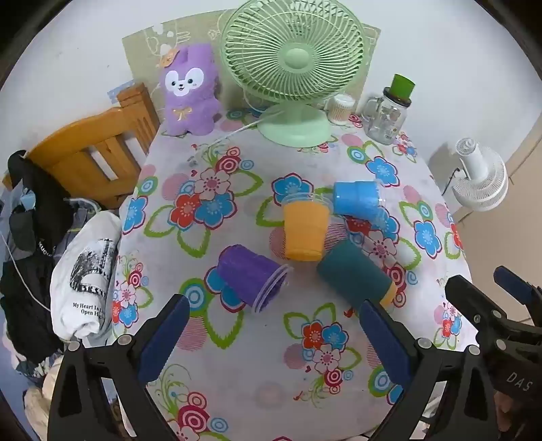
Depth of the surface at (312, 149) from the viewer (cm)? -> Approx. 42 centimeters.
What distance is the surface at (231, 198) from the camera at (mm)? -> Approx. 355 millimeters.
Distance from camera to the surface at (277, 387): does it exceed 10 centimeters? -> Yes.
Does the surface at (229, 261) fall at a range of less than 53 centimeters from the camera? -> Yes.
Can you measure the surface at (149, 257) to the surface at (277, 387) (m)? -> Approx. 0.28 meters.
